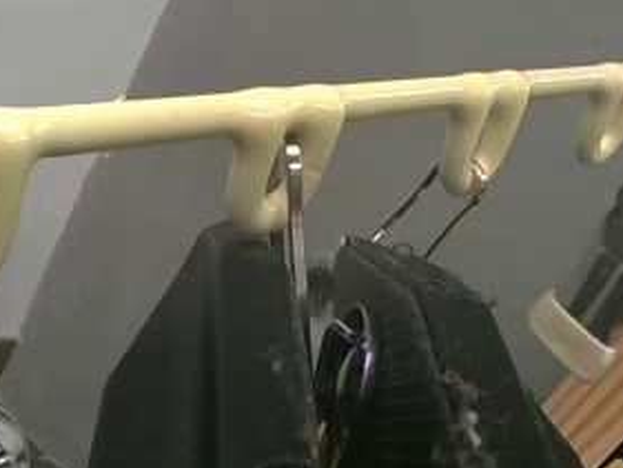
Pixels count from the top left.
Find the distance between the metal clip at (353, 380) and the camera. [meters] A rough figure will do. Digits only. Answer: 0.08
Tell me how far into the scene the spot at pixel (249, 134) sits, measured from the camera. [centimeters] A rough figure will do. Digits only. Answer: 9
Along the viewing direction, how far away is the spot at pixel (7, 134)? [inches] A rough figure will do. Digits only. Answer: 3
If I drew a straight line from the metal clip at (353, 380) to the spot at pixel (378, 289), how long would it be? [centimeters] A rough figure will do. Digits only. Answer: 1
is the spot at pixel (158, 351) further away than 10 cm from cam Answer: No.
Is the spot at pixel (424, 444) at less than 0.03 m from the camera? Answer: No.
